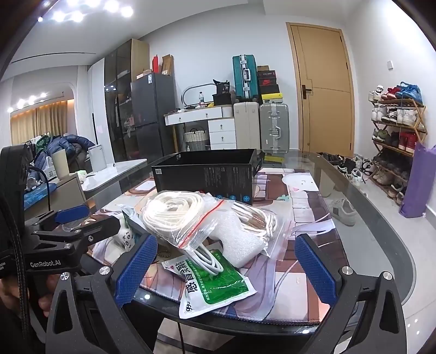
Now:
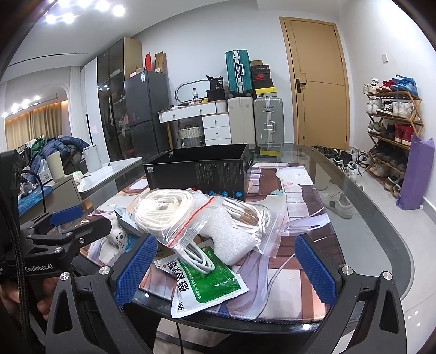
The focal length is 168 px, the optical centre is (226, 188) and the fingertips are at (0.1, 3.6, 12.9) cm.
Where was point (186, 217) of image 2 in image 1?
[197, 219]
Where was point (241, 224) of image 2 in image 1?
[249, 228]
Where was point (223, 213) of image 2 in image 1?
[233, 216]
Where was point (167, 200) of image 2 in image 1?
[177, 202]
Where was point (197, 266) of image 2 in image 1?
[207, 267]
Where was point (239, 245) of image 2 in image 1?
[248, 248]
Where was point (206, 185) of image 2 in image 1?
[214, 188]
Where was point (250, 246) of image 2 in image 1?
[258, 249]
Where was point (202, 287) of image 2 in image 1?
[211, 288]
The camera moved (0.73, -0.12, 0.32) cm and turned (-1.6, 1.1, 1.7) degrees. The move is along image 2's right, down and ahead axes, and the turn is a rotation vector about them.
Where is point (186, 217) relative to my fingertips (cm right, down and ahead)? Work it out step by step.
Match in image 1: (197, 219)
Lens distortion: small
Without the rotation = (197, 219) rotated by (1.6, -1.1, -1.7) degrees = (195, 215)
Disparity in x = 195 - 186 = 9 px, too small to triangulate
Estimated depth ≈ 15.4 cm
Right of the camera = (x - centre x) · depth / focal length = (186 - 226) · 15.4 / 168 = -3.7 cm
Down from the camera = (y - centre y) · depth / focal length = (217 - 188) · 15.4 / 168 = 2.7 cm
From the fingertips = (right, down, depth) - fingertips = (-3.7, 2.7, 15.4) - (0.1, 3.6, 12.9) = (-3.8, -0.9, 2.5) cm
Between the fingers? no
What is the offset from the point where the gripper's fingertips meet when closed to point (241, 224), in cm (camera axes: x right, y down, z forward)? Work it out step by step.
Match in image 1: (249, 228)
Lens distortion: small
Without the rotation = (249, 228) rotated by (1.6, -1.1, -1.7) degrees = (247, 222)
Disparity in x = 247 - 241 = 6 px, too small to triangulate
Estimated depth ≈ 19.4 cm
Right of the camera = (x - centre x) · depth / focal length = (241 - 226) · 19.4 / 168 = 1.7 cm
Down from the camera = (y - centre y) · depth / focal length = (224 - 188) · 19.4 / 168 = 4.2 cm
From the fingertips = (right, down, depth) - fingertips = (1.7, 4.2, 19.4) - (0.1, 3.6, 12.9) = (1.6, 0.6, 6.5) cm
Between the fingers? no
